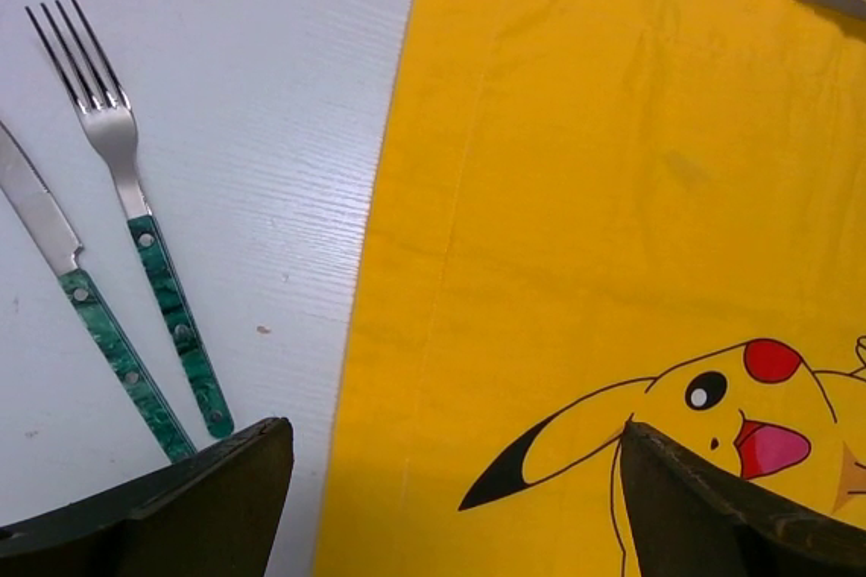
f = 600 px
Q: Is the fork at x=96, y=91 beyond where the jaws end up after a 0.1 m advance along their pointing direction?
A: yep
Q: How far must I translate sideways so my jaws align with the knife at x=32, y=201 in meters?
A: left by 0.209 m
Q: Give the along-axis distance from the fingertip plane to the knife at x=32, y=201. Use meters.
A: 0.158 m
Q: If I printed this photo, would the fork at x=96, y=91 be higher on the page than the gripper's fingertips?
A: yep
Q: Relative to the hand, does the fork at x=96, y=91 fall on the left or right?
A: left
